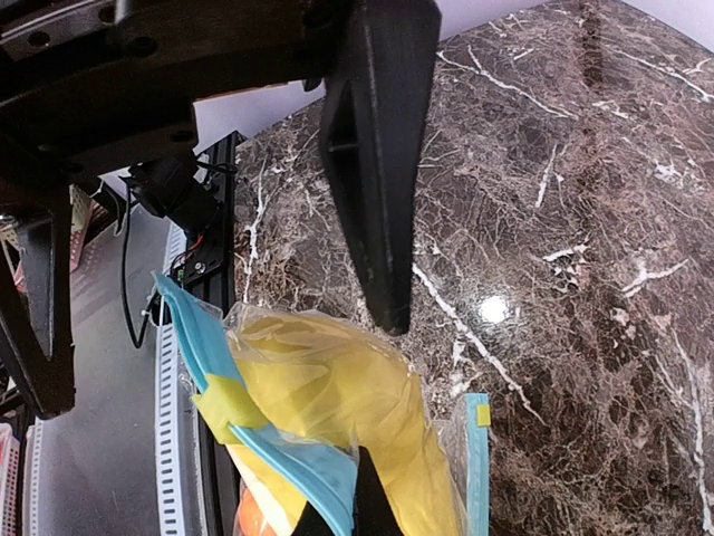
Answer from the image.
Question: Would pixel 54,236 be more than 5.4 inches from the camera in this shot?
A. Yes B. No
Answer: B. No

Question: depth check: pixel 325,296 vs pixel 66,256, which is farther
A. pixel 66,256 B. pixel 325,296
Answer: B. pixel 325,296

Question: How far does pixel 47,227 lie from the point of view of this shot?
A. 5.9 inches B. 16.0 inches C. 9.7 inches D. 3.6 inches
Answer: D. 3.6 inches

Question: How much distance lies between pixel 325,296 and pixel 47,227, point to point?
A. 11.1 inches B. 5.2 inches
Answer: A. 11.1 inches

